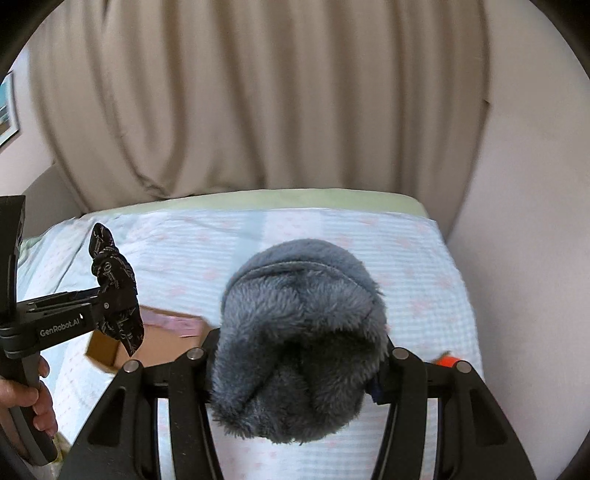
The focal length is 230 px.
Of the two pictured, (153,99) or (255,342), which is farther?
(153,99)

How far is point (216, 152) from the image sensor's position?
742 millimetres

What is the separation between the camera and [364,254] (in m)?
0.566

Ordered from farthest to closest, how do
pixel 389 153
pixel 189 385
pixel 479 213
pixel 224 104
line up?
pixel 389 153 → pixel 224 104 → pixel 479 213 → pixel 189 385

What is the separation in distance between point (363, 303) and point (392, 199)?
0.769 metres

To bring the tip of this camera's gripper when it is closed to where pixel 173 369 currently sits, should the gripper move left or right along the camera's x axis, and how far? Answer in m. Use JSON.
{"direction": "left", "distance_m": 0.045}

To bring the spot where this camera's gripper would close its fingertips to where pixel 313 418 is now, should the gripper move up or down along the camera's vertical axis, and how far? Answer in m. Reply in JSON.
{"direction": "down", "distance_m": 0.022}

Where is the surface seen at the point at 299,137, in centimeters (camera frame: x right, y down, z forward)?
(2.0, -39.3, 70.9)

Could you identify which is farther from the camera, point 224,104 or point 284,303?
point 224,104

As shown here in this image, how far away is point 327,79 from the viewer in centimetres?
53.3

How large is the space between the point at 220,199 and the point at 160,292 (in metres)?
0.428

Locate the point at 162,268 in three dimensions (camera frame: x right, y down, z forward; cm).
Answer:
(-39.8, 4.9, 60.4)

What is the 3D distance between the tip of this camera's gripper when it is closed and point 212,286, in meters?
0.468

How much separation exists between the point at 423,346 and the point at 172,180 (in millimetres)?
1019

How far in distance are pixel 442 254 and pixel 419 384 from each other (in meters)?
0.607

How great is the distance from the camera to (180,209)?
32.33 inches

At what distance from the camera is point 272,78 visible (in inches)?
21.52

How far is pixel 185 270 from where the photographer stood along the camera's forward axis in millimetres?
591

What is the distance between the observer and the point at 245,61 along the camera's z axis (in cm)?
52.4

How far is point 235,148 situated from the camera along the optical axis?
29.12 inches

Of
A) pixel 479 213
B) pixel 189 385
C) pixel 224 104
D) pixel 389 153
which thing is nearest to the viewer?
pixel 189 385

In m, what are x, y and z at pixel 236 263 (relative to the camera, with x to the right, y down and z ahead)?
(-0.152, 0.029, 0.589)

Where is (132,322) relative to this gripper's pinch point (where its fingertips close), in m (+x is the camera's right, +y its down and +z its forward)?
(-0.154, 0.030, 0.037)

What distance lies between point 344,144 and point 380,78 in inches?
10.63

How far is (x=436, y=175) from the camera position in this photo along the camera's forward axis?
25.17 inches

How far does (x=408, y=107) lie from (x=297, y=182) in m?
0.503

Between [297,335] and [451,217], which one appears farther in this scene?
[451,217]
